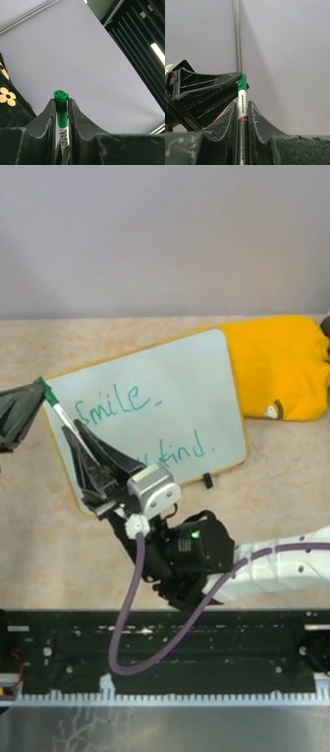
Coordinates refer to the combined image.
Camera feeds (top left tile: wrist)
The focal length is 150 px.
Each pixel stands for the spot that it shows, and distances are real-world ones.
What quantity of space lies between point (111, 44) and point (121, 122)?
47.9cm

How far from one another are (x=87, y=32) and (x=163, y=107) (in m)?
2.607

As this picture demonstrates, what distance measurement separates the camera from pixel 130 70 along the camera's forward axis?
37.67 inches

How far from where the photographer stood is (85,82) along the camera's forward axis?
3.018 feet

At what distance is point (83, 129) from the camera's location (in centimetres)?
7.9

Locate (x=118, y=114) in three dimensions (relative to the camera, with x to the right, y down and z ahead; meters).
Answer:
(0.214, 0.190, 0.932)

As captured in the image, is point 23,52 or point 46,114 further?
point 23,52

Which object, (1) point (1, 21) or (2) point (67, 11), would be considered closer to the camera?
(1) point (1, 21)

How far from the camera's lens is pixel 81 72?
0.921 meters

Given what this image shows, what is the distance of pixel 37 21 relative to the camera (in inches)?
35.76

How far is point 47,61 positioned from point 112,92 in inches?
17.30

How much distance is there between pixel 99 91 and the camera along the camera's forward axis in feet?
3.040

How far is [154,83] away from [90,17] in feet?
7.475

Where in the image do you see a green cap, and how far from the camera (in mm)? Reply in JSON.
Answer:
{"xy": [61, 101], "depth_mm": 139}

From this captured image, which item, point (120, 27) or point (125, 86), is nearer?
point (125, 86)

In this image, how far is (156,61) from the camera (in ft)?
8.265

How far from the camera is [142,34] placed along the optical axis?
2.423 m

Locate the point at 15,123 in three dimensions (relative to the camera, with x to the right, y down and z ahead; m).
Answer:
(-0.315, 0.195, 0.666)
